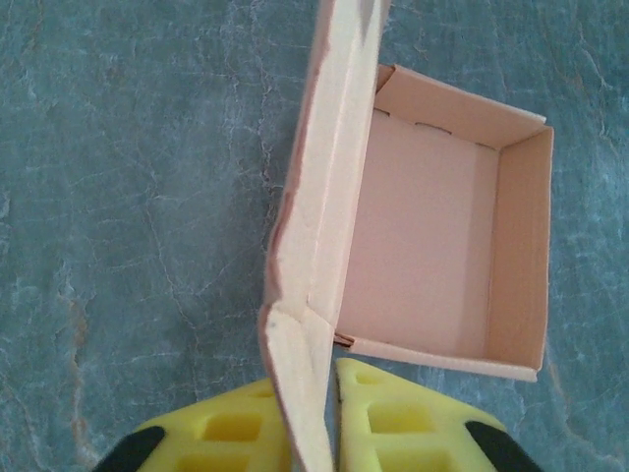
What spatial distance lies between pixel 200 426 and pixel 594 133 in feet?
1.144

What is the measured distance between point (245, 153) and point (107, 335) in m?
0.117

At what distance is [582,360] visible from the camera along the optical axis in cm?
24.9

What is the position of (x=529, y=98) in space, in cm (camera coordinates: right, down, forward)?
(16.3, -10.2, 28.4)

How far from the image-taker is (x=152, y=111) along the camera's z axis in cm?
21.1

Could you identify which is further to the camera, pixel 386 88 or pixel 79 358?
pixel 386 88

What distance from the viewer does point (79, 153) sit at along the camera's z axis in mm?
196

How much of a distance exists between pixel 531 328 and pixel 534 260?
38mm

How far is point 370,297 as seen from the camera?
220mm

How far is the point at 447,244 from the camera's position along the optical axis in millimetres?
239

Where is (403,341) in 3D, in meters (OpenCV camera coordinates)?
(0.053, 0.060, 0.220)

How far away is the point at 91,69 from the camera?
0.207 m

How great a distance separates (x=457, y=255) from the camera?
0.240 meters

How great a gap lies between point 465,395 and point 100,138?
0.813 feet

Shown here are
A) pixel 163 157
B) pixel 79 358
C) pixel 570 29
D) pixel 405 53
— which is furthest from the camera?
pixel 570 29

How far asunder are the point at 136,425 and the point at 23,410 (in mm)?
48

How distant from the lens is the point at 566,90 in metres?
0.296

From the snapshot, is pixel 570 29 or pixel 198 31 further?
pixel 570 29

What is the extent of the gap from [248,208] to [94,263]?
0.265 feet

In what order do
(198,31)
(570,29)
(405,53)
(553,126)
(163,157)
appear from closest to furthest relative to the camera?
(163,157)
(198,31)
(405,53)
(553,126)
(570,29)

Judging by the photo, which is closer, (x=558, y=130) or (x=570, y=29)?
(x=558, y=130)

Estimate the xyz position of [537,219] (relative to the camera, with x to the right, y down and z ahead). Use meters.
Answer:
(0.130, -0.010, 0.220)

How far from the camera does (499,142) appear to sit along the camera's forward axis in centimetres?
25.2
